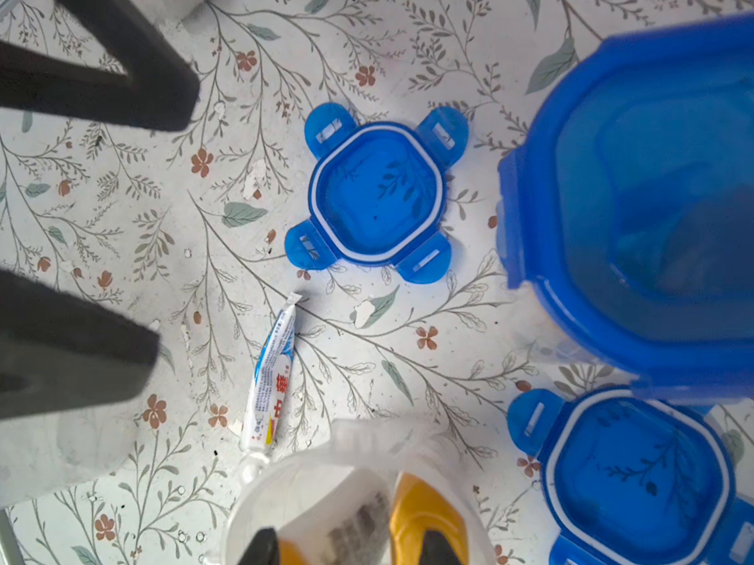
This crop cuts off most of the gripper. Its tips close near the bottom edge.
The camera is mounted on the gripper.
(1) How big is the sideways gap from the hand to the white toothpaste tube, and which way? Write numbers in words.
Solution: left: two inches
(2) How far does the hand have to reach forward to get level with the white toothpaste tube? Write numbers in words.
Solution: six inches
